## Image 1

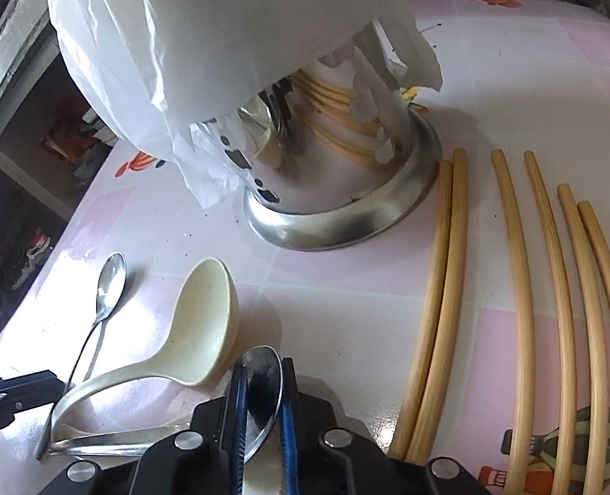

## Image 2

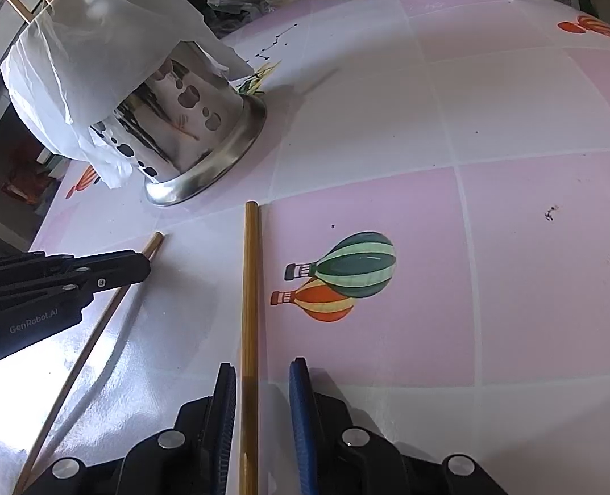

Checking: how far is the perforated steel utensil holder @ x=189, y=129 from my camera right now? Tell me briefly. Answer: It's about 0.208 m away.
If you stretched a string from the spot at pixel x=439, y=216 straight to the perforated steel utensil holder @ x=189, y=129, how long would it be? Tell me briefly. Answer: I get 0.160 m.
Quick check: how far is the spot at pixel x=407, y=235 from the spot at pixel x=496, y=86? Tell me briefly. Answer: 0.112 m or so.
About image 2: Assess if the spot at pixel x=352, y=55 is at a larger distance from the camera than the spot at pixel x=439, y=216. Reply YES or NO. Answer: YES.
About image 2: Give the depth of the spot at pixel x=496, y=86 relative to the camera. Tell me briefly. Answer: It's about 0.161 m away.
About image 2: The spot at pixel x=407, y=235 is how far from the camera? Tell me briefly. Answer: The camera is 0.139 m from the spot at pixel x=407, y=235.
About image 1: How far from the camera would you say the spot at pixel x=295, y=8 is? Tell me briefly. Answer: Its depth is about 0.087 m.
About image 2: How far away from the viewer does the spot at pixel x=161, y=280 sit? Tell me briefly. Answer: 0.197 m.
